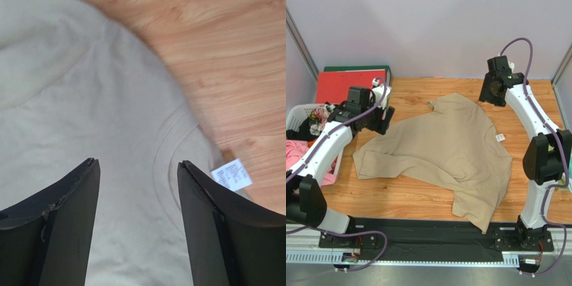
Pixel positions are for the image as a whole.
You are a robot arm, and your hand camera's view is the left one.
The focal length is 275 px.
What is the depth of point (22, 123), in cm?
31.8
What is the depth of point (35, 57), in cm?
30.0
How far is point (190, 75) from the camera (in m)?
0.287
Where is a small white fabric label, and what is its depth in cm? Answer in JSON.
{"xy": [231, 175], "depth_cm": 30.2}
